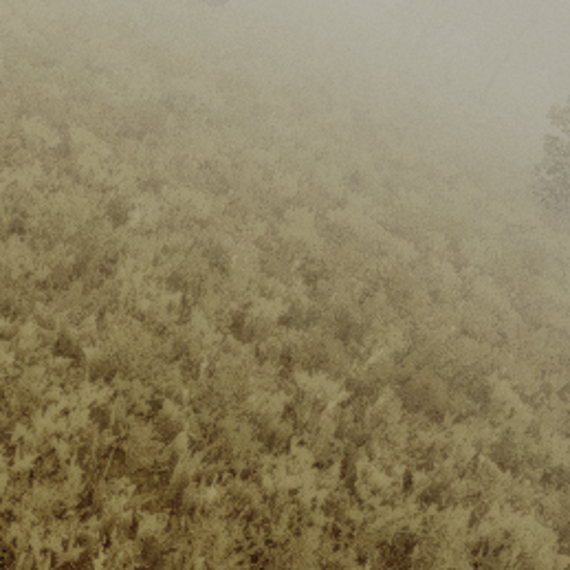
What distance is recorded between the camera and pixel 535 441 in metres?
7.93

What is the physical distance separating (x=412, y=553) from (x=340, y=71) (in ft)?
52.7

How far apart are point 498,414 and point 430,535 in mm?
2166

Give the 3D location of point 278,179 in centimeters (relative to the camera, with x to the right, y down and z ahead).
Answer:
(-10, -155, 997)

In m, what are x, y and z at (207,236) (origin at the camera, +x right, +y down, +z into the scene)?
(-0.94, -0.63, 8.48)

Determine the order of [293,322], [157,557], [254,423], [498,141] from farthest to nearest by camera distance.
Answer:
1. [498,141]
2. [293,322]
3. [254,423]
4. [157,557]

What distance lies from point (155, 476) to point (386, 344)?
3298 millimetres

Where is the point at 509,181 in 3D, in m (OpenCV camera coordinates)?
(5.24, -2.52, 16.66)

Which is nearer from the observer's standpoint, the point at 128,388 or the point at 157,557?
the point at 157,557

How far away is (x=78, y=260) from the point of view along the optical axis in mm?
7046

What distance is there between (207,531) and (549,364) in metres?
6.05

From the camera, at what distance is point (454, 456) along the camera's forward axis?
6808 mm

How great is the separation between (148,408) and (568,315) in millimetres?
8012

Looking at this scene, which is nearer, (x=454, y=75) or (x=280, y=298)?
(x=280, y=298)

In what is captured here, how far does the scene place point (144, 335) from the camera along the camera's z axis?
584cm

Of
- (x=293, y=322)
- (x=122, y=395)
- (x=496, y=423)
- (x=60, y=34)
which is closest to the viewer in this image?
(x=122, y=395)

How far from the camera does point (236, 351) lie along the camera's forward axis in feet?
23.1

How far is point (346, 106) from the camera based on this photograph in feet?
53.5

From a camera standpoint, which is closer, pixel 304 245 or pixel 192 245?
pixel 192 245

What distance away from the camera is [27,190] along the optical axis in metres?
6.99

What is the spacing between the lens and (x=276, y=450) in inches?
238

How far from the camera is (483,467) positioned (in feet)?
23.6
